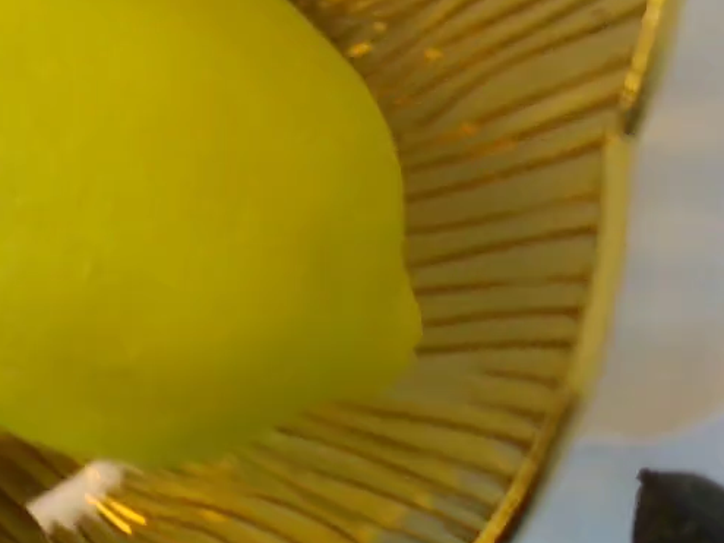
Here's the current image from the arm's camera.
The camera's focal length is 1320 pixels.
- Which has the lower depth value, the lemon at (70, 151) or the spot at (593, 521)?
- The lemon at (70, 151) is closer to the camera.
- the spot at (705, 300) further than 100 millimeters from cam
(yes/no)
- Yes.
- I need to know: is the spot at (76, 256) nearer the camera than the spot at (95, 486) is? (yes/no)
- Yes.
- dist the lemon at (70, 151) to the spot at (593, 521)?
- It comes to 108 millimeters.
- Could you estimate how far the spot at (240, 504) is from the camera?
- Roughly 182 millimeters from the viewpoint.
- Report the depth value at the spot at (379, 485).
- Somewhere near 180 millimeters.
